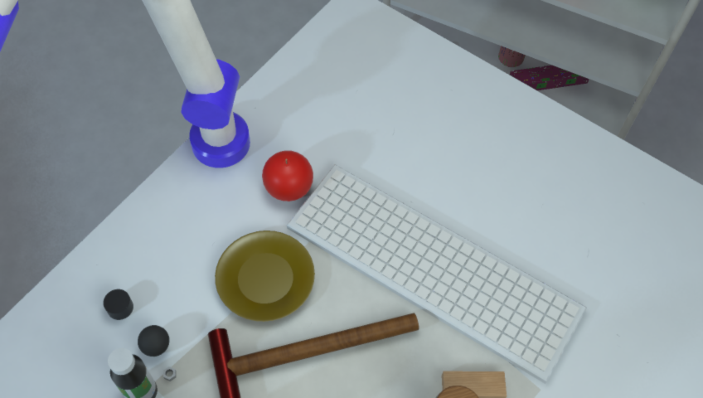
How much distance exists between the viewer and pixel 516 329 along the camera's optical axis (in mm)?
1160

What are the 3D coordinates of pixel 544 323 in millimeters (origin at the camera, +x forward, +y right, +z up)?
(1166, 271, -175)

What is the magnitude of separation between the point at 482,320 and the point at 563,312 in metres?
0.12

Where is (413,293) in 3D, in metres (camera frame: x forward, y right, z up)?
(1.186, 0.088, -0.135)

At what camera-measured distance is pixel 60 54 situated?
2.59m

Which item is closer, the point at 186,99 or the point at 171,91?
the point at 186,99

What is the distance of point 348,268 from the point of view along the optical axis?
4.002 ft

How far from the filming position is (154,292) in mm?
1195

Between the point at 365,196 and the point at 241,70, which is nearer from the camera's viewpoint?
the point at 365,196

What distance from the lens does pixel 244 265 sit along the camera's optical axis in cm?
121.4

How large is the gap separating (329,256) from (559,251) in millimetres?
344

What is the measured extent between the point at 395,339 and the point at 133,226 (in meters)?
0.43

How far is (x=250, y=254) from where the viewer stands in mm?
1221

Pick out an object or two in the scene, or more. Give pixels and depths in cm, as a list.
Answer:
- bottle (131, 375): 102.3 cm
- cap (118, 304): 115.8 cm

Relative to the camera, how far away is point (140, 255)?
48.15 inches

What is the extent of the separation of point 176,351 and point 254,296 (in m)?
0.13

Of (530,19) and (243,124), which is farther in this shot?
(530,19)

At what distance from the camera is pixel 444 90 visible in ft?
4.55
